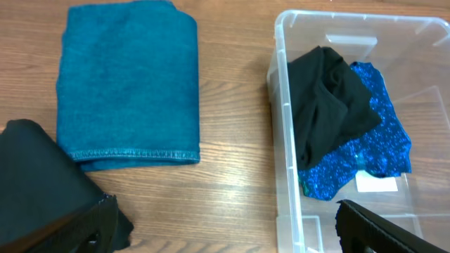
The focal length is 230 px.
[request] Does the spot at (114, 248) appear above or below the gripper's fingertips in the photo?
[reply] The spot at (114, 248) appears below the gripper's fingertips in the photo.
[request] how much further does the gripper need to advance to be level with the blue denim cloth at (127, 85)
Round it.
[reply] Close to 11 inches.
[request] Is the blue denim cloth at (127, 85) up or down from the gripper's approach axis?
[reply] Shift down.
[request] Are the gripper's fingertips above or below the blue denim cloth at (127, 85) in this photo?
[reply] The gripper's fingertips appear below the blue denim cloth at (127, 85) in the photo.
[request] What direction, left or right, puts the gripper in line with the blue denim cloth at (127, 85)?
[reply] Should be left.
